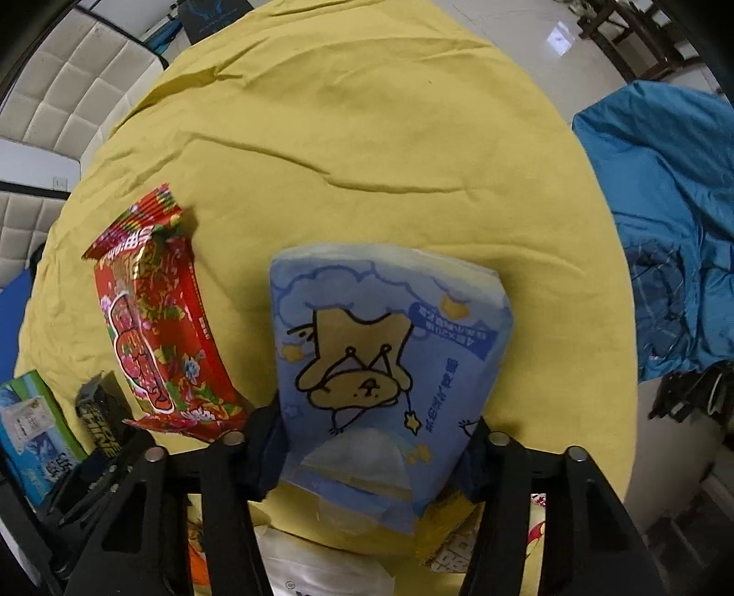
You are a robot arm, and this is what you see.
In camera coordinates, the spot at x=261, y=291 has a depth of 102 mm.
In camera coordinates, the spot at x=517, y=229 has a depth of 87 mm.
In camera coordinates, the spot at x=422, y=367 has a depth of 72 mm.
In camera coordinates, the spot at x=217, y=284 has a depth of 105 mm.
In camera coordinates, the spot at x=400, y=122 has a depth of 86 mm.
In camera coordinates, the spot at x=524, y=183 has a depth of 85 mm.
